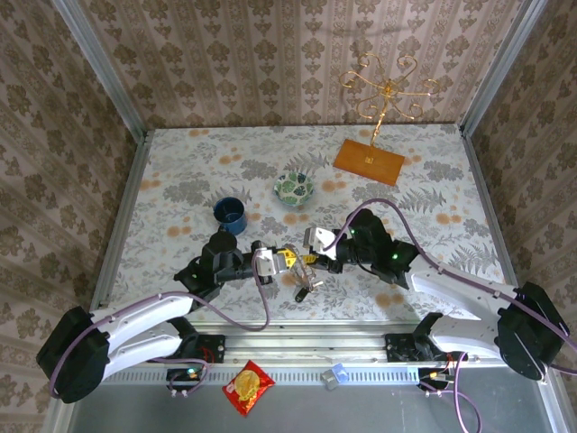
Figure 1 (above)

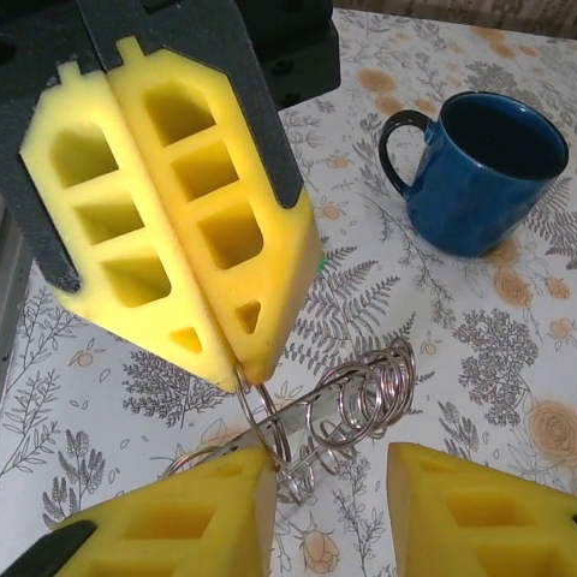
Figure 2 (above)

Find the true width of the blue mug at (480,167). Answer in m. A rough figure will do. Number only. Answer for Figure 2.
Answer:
0.10
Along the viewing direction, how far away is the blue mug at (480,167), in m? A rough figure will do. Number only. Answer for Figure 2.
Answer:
0.28
